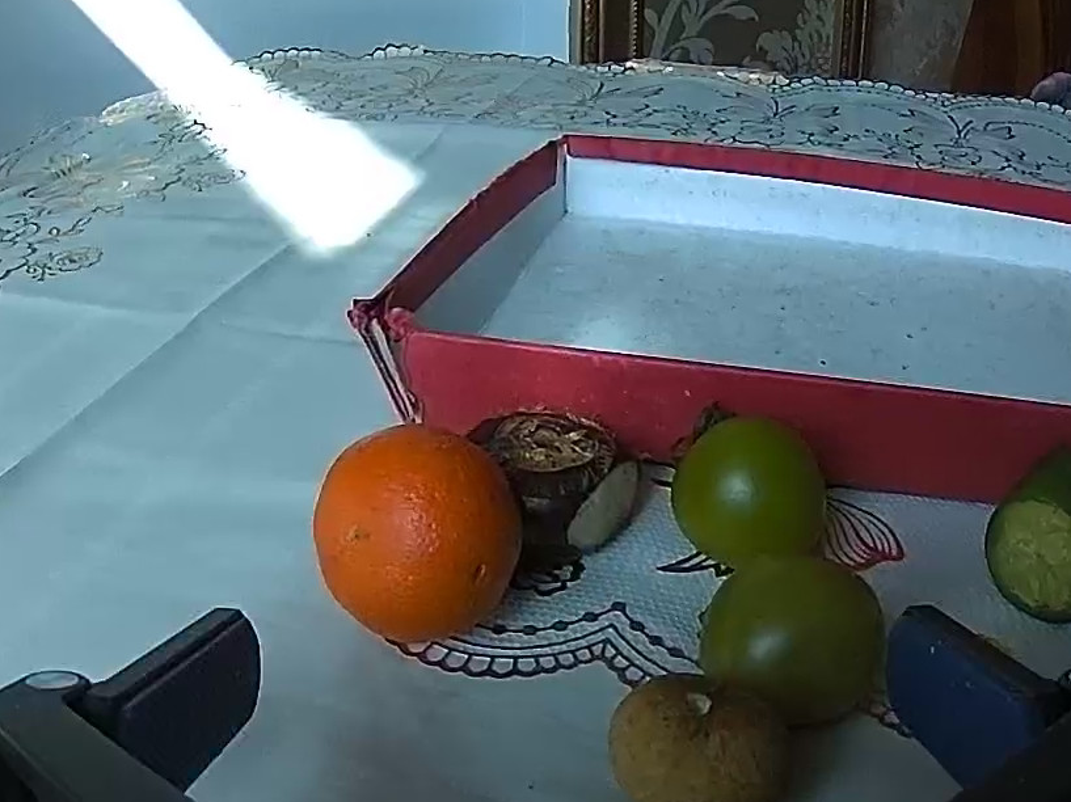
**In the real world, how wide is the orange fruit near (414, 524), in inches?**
1.6 in

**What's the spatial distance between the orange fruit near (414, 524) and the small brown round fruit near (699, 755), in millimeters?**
68 mm

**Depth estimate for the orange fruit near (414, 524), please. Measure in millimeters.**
179 mm

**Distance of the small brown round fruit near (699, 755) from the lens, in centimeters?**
14.4 cm

